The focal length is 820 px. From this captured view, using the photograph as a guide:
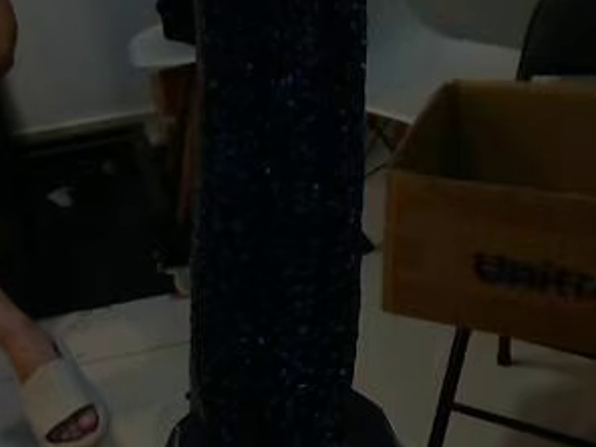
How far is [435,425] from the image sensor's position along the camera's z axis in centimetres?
108.8

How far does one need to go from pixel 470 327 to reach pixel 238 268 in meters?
0.82

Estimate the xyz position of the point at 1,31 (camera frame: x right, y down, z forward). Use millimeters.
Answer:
(-545, -353, 1487)

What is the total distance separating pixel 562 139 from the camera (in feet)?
3.36

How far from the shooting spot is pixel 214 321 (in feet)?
0.28

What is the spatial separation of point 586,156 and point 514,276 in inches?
10.54

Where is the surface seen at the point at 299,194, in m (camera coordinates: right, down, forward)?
(0.000, -0.003, 0.083)

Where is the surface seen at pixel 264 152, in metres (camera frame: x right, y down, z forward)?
(-0.004, -0.007, 0.084)

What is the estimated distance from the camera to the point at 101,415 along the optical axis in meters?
1.06

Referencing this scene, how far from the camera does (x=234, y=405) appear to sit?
8.4 centimetres

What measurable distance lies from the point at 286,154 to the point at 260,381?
2.3 cm

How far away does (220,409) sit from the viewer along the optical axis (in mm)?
84

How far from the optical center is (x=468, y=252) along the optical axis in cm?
83.6

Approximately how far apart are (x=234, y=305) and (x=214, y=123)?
19 mm

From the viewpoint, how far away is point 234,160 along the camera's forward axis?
84mm

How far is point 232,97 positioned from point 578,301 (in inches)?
30.81

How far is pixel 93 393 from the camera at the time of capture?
41.92 inches
